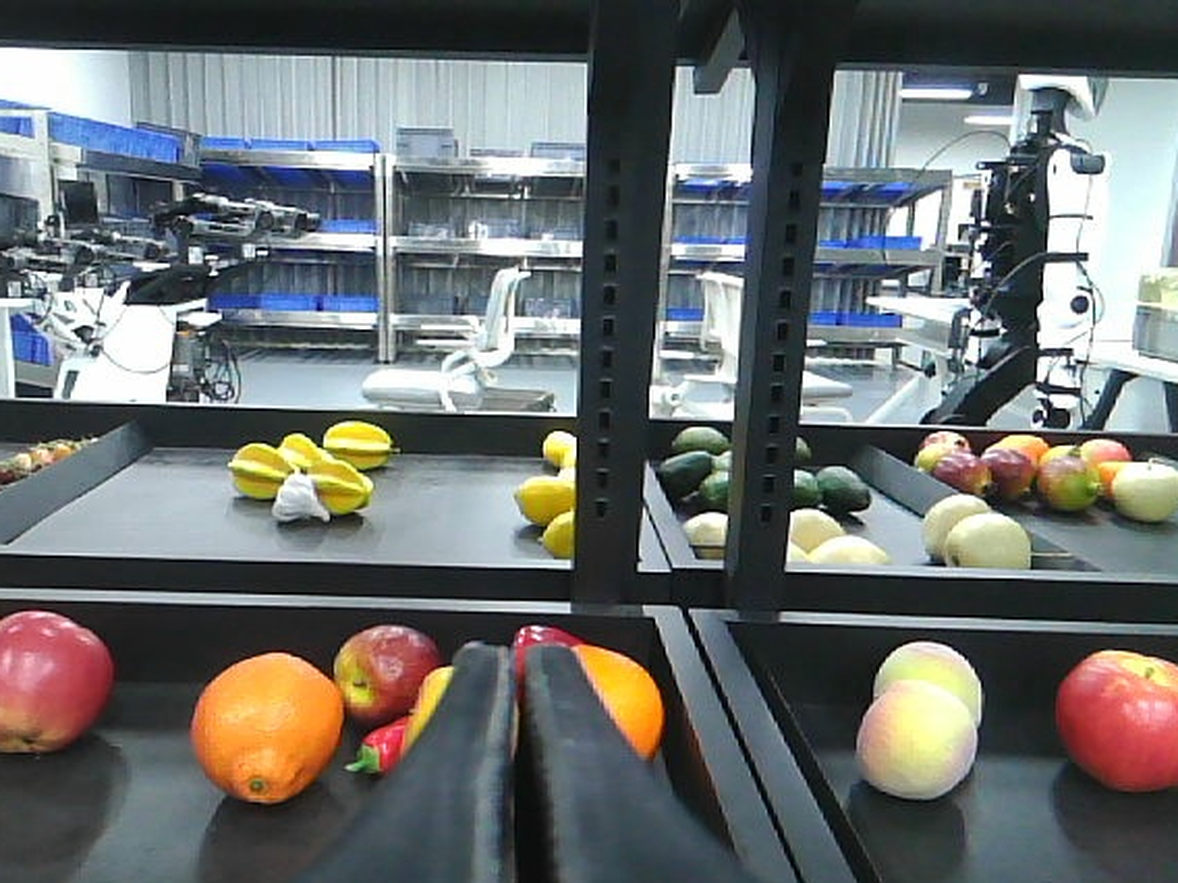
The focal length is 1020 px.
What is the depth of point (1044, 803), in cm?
69.0
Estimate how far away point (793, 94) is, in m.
0.732
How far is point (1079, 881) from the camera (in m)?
0.606
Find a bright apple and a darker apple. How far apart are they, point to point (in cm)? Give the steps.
Bright apple: at (38, 678), depth: about 68.5 cm
Darker apple: at (384, 662), depth: about 73.4 cm
Difference across the image: about 22.1 cm
Depth difference = 73.4 - 68.5 = 4.9 cm
Straight-line distance = sqrt(difference across the image^2 + depth difference^2) = sqrt(22.1^2 + 4.9^2) = 22.6 cm
